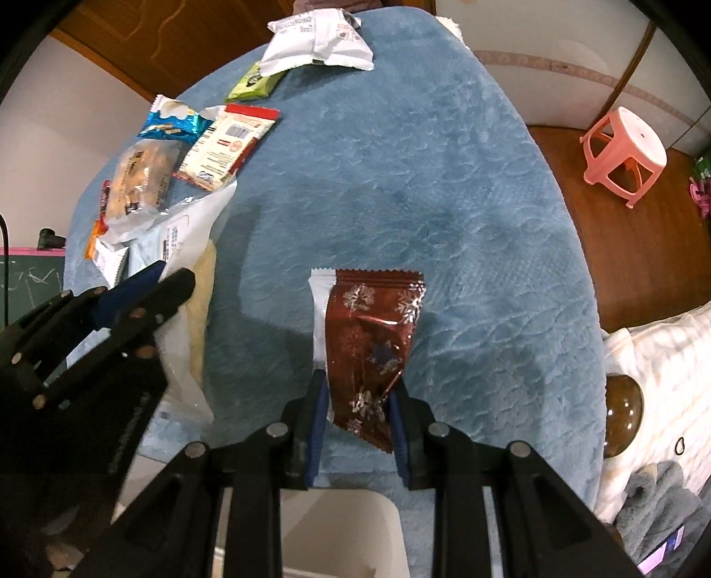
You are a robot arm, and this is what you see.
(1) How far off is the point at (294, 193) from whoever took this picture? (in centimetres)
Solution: 17.0 centimetres.
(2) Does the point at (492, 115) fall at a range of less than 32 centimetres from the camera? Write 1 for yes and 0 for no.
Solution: 1
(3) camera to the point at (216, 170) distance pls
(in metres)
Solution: Estimated at 0.177 metres.
